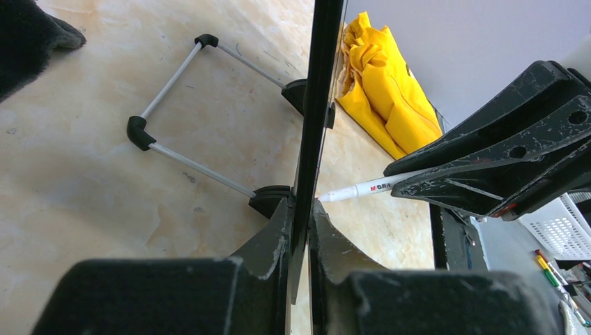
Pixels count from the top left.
To be level with the marker at (366,188), the gripper must still advance 47 mm.
The off-center distance of the marker at (366,188) from the gripper centerline is 47 mm right.
From the fingertips, the distance to the board at (317,105) comes to 78 mm.
